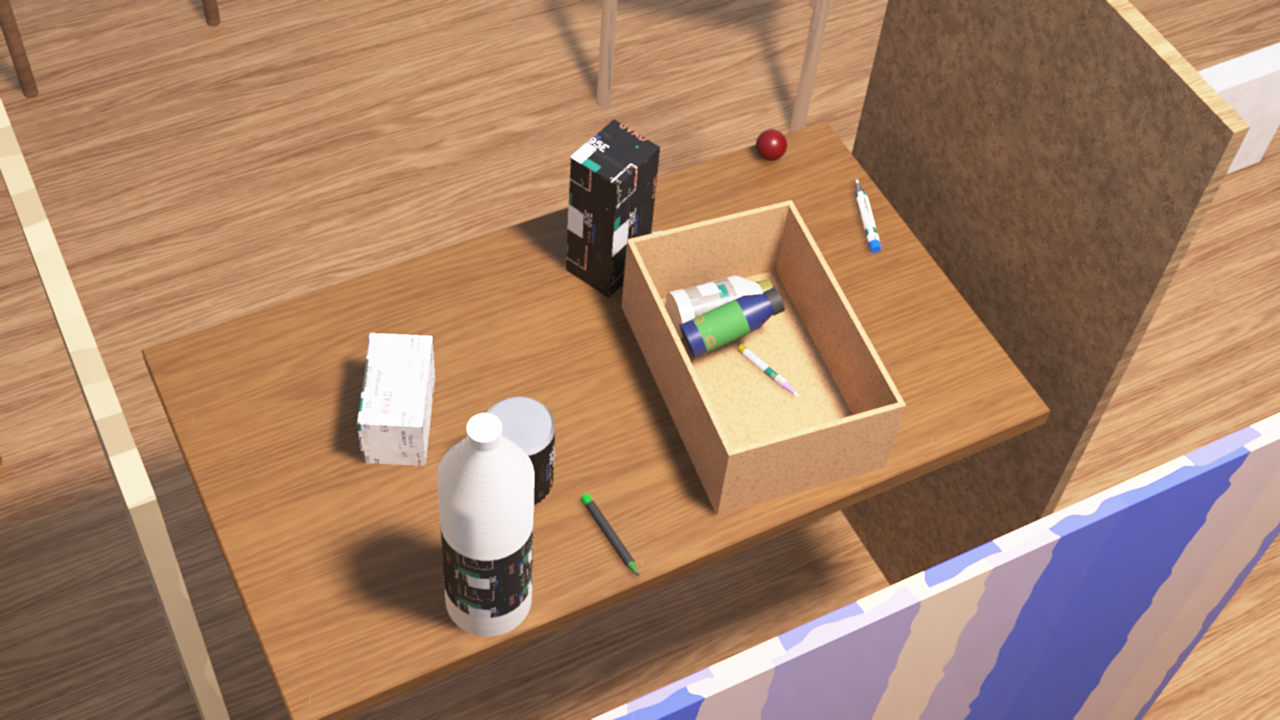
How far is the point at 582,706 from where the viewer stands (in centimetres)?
242.7

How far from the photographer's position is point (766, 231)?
1883 millimetres

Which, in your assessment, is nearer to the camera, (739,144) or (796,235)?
(796,235)

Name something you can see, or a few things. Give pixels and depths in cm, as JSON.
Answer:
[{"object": "marker", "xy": [867, 219], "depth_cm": 199.6}, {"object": "box", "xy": [396, 399], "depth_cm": 171.8}]

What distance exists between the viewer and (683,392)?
1.751m

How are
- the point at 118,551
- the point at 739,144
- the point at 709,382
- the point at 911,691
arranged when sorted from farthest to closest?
the point at 739,144 → the point at 118,551 → the point at 709,382 → the point at 911,691

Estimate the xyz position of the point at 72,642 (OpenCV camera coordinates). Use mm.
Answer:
(-848, 422, 2437)

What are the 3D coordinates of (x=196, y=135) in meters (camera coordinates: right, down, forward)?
(-0.833, -0.422, 3.063)

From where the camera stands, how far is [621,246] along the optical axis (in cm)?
185.9

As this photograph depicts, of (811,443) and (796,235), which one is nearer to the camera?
(811,443)

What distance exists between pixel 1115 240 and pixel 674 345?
487 millimetres

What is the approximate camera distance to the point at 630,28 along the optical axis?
3313 mm

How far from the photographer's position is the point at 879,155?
2.150 metres

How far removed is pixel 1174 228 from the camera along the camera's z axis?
1654mm

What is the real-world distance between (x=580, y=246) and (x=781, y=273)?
0.803 feet

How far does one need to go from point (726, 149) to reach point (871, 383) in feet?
4.714

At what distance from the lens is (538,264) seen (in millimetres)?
1939

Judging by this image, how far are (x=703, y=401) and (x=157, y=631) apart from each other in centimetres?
116.3
